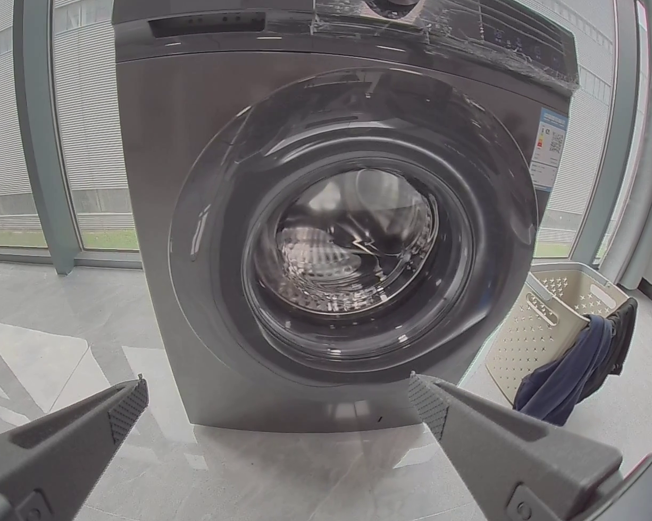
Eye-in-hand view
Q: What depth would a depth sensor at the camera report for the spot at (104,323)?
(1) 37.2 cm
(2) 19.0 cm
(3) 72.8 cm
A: (3) 72.8 cm
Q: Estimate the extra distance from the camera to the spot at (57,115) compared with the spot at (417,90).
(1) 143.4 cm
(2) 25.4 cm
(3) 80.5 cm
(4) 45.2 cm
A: (4) 45.2 cm
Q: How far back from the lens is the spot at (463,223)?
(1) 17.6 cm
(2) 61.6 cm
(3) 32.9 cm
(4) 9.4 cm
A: (3) 32.9 cm
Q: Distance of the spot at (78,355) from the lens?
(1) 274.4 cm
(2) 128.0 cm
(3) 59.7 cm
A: (3) 59.7 cm
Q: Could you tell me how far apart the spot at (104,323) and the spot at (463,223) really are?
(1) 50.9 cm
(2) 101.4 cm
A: (2) 101.4 cm
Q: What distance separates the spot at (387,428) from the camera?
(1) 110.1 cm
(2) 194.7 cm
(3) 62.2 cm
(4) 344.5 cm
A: (3) 62.2 cm
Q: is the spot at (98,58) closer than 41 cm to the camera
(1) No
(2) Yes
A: (1) No
